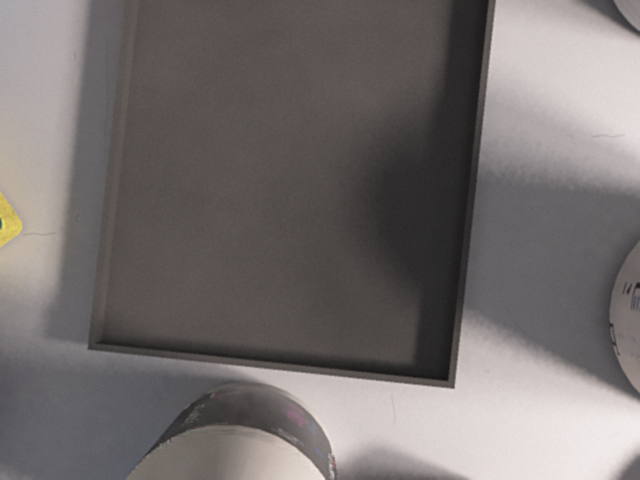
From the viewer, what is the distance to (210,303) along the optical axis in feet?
1.40

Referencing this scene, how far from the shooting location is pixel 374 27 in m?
0.43

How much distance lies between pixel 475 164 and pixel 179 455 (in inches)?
6.28

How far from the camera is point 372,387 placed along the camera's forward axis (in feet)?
1.41

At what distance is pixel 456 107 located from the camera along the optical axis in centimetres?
42.7

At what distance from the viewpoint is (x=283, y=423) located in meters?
0.35

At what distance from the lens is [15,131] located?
42.9 centimetres

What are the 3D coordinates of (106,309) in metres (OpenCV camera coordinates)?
(-0.071, 0.023, 0.426)

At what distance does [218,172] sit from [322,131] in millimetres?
37

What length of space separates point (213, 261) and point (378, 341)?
6.1 centimetres

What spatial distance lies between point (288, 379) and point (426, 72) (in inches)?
4.45

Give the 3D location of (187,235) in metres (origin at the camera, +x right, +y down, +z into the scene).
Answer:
(-0.044, -0.002, 0.426)

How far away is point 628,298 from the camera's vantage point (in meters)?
0.40

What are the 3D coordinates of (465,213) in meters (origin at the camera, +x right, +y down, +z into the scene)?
(0.048, -0.009, 0.416)

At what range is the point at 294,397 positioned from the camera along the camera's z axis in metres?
0.42

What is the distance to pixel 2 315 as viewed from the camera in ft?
1.41

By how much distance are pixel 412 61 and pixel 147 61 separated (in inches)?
3.49

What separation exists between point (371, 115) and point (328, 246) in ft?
0.15
